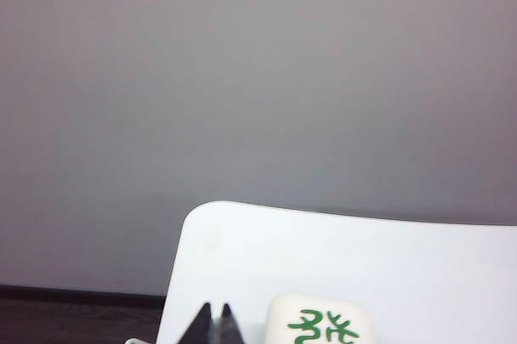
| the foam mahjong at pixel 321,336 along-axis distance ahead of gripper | 11.8 centimetres. |
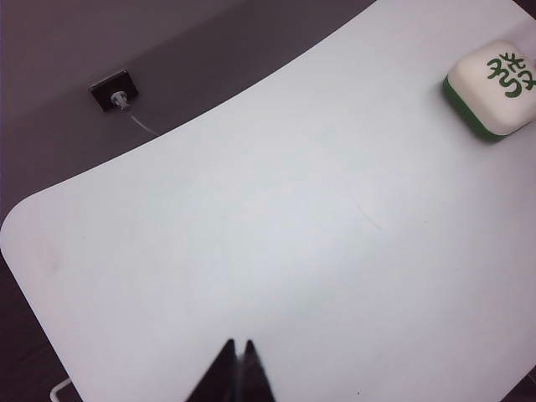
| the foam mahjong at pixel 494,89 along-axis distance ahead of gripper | 37.2 centimetres. |
